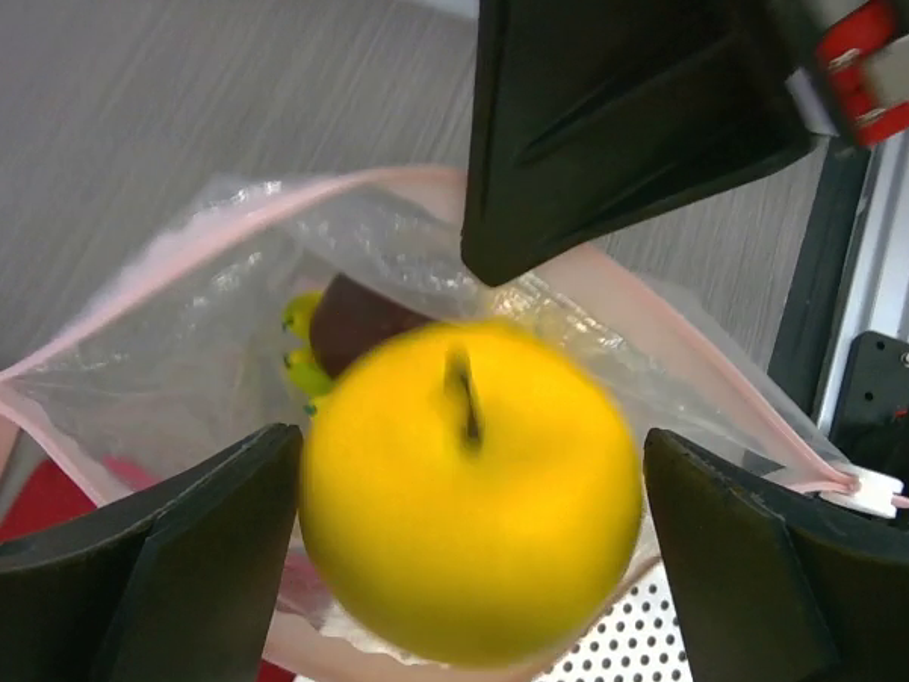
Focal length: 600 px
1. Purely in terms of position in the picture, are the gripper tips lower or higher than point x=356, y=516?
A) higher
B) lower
A)
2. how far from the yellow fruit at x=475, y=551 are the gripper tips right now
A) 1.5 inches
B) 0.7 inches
A)
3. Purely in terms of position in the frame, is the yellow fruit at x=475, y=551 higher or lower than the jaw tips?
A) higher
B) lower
B)
